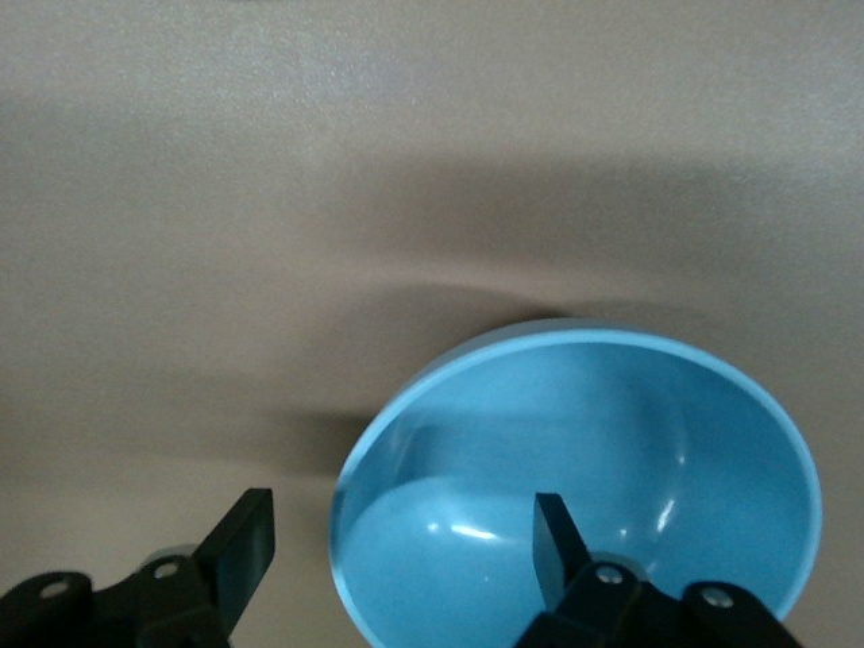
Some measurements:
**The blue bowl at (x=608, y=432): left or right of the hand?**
Right

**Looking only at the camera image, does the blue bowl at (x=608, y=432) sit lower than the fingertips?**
No

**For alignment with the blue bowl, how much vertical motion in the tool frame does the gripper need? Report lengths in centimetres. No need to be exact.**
Up by 2 centimeters

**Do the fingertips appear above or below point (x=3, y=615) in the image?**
Above

